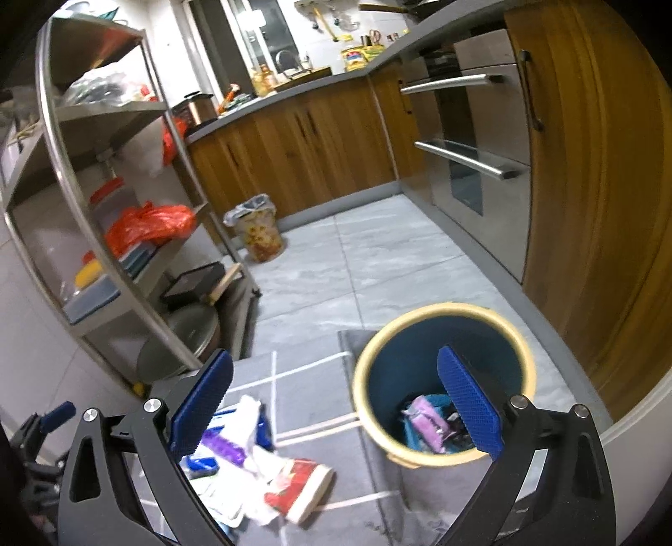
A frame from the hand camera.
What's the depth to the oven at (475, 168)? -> 516 millimetres
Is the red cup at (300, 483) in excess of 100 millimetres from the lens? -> yes
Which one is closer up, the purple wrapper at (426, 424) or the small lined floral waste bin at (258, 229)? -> the purple wrapper
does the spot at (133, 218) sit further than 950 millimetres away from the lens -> no
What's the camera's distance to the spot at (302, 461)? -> 273 millimetres
